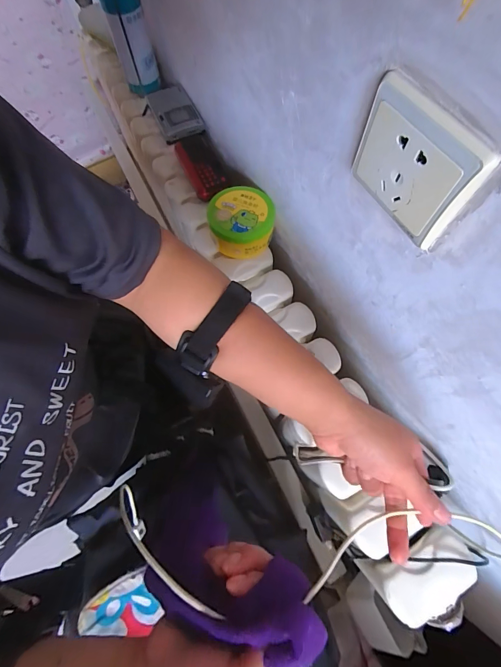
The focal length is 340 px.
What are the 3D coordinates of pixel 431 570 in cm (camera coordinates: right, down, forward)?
(18.0, 22.4, 38.3)

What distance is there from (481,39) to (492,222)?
0.091 m

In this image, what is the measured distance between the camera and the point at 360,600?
1.966ft

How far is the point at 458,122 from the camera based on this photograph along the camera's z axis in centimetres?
16.1

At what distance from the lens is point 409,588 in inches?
15.04

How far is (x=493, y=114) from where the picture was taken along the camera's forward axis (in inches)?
5.80

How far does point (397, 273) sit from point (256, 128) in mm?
252

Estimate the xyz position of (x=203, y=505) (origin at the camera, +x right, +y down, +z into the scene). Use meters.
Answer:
(-0.058, 0.203, 0.470)

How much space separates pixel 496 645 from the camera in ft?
1.837

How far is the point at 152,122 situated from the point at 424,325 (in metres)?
0.562

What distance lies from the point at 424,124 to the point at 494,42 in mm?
47

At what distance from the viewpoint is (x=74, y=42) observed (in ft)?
2.989

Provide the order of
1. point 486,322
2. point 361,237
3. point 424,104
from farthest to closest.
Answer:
point 361,237 > point 486,322 > point 424,104

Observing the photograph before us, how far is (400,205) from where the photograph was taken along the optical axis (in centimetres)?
22.2

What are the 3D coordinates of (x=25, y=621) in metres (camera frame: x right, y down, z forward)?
(-0.181, 0.223, 0.321)

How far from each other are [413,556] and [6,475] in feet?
1.245

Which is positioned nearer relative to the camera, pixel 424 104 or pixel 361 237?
pixel 424 104

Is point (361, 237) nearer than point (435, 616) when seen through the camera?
Yes

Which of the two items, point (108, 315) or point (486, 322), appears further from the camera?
point (108, 315)

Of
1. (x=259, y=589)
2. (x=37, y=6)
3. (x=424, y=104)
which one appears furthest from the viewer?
(x=37, y=6)

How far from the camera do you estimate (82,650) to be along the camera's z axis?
0.297 m

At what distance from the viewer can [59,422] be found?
26.9 centimetres

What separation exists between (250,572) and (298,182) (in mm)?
355
